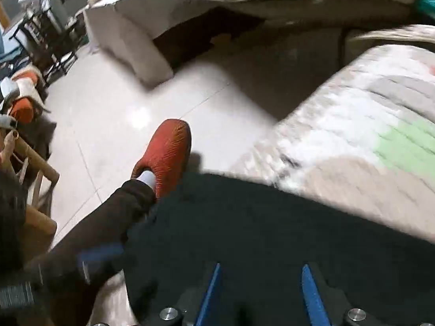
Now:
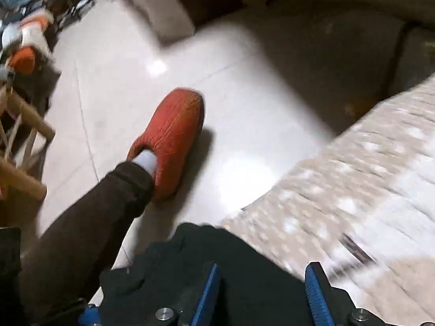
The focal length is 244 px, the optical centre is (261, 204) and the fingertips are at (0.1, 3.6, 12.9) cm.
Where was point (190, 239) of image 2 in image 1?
[186, 188]
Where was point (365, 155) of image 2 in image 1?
[296, 116]
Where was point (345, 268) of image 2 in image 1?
[285, 172]
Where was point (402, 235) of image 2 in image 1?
[321, 148]
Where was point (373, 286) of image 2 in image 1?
[306, 178]
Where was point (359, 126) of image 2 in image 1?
[297, 107]
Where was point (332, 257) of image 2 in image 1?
[275, 167]
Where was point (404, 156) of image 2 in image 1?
[320, 109]
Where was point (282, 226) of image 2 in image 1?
[245, 166]
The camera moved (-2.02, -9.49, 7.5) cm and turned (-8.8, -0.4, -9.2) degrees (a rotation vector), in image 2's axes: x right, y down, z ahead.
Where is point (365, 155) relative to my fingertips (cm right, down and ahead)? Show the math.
Same point in image 1: (296, 116)
Lens distortion: large, but it has little effect on this depth
Without the rotation = (296, 116) rotated by (8.8, 0.4, 9.2) degrees = (318, 78)
Shift in y = 78 − 155 = -77 px
Pixels from centre = 78 − 204 = -126 px
Depth = (focal length × move down − pixels from centre × move ahead) ÷ shift = (244 × (-9.49) − (-126) × 7.5) ÷ (-77) = (-2315.56 − (-945)) ÷ (-77) = -1370.56 ÷ (-77) = 17.8 cm
Right of the camera ≈ 8.3 cm
Down from the camera ≈ -3.9 cm
From the fingertips = (right, down, depth) − fingertips = (8.3, -3.9, 17.8) − (0.1, 3.6, 12.9) = (8.2, -7.5, 4.9) cm
Between the fingers? no
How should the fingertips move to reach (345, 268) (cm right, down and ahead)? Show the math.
Same point in image 1: (285, 172)
Lens distortion: small
Without the rotation = (285, 172) rotated by (8.8, 0.4, 9.2) degrees = (296, 138)
Shift in y = 138 − 268 = -130 px
Pixels from centre = 138 − 204 = -66 px
Depth = (focal length × move down − pixels from centre × move ahead) ÷ shift = (244 × (-9.49) − (-66) × 7.5) ÷ (-130) = (-2315.56 − (-495)) ÷ (-130) = -1820.56 ÷ (-130) = 14.0 cm
Right of the camera ≈ 5.1 cm
Down from the camera ≈ 3.9 cm
From the fingertips = (right, down, depth) − fingertips = (5.1, 3.9, 14.0) − (0.1, 3.6, 12.9) = (5.0, 0.3, 1.1) cm
Between the fingers? no
